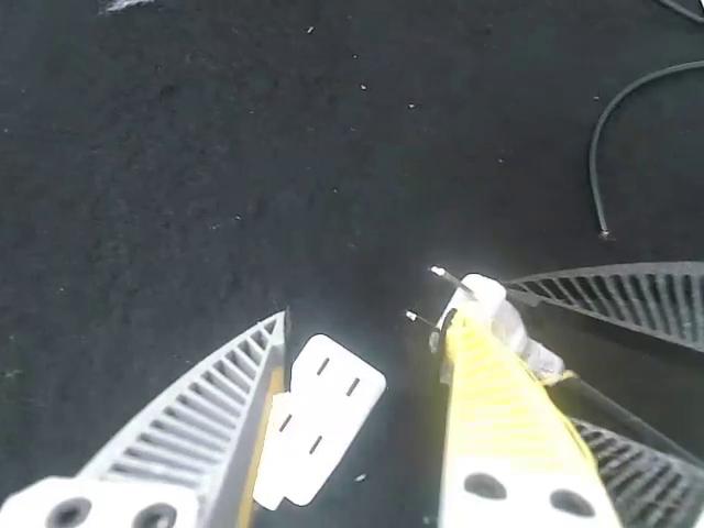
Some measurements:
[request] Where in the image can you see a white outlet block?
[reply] (x=315, y=421)
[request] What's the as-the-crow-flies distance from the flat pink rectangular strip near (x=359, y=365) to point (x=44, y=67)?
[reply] I can't answer that: there isn't a flat pink rectangular strip in the photo.
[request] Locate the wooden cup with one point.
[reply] I can't find the wooden cup in this picture.
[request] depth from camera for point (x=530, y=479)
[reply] 7.3 cm, roughly.
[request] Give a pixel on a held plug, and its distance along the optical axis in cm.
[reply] (x=484, y=303), 12.9 cm
